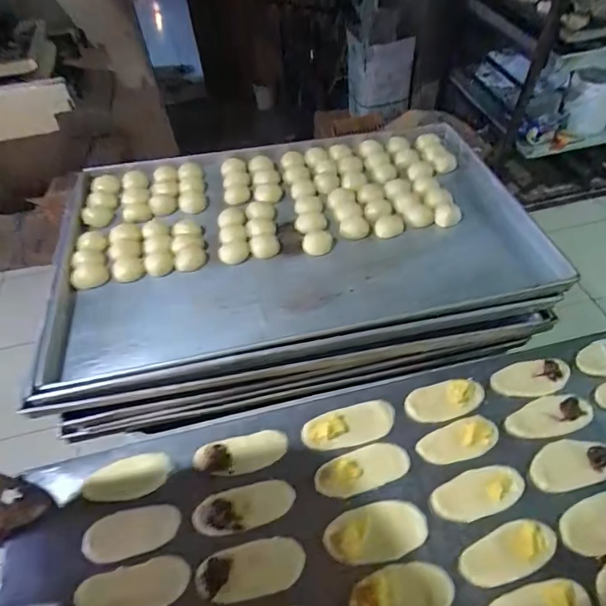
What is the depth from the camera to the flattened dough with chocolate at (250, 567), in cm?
48.5
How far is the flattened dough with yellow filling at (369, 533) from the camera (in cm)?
50.8
